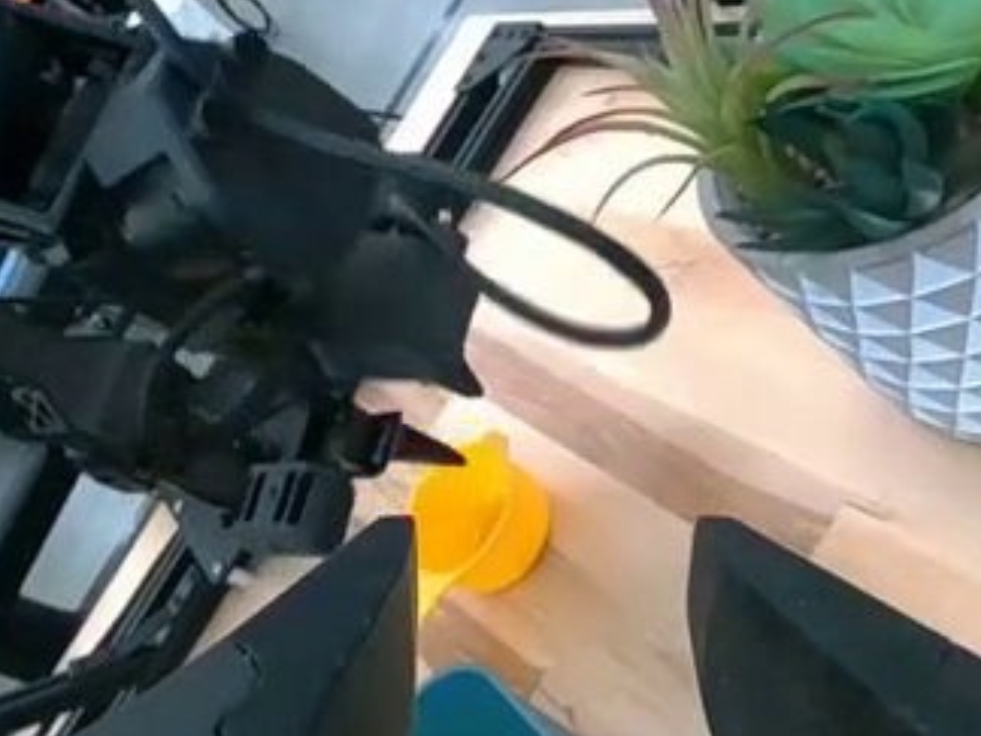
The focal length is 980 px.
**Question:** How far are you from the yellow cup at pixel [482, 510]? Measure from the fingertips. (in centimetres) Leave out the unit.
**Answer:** 38.5

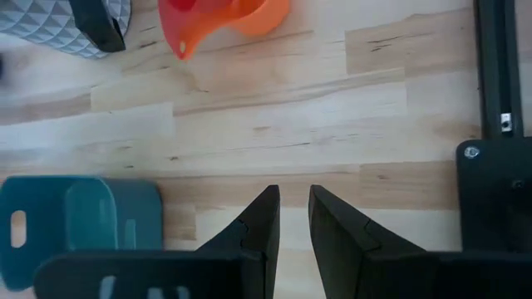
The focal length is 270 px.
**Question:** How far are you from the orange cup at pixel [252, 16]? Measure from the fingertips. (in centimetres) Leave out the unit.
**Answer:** 21.0

